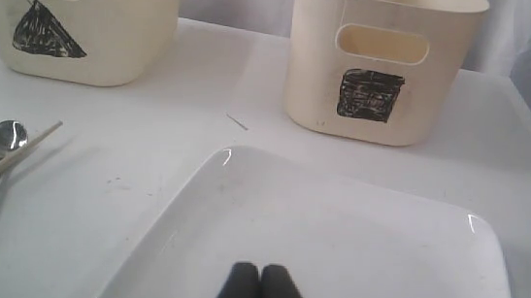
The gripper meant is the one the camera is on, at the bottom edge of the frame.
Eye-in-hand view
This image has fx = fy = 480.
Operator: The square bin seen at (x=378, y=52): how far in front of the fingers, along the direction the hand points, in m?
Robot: Still 0.360 m.
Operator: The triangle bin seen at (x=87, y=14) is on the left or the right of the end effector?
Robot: Hmm, left.
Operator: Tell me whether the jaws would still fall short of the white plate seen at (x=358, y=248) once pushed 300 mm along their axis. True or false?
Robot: false
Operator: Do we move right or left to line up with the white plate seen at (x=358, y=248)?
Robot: Right.
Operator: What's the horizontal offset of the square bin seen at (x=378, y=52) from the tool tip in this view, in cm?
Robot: About 11.6 cm right, I think.
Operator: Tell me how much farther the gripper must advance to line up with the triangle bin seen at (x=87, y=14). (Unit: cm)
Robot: 39.8 cm or so.
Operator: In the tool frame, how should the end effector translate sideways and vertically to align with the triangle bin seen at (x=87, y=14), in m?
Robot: Move 0.164 m left and 0.048 m up.
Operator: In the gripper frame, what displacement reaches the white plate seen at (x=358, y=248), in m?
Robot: Go 0.079 m right, 0.115 m down and 0.223 m forward.
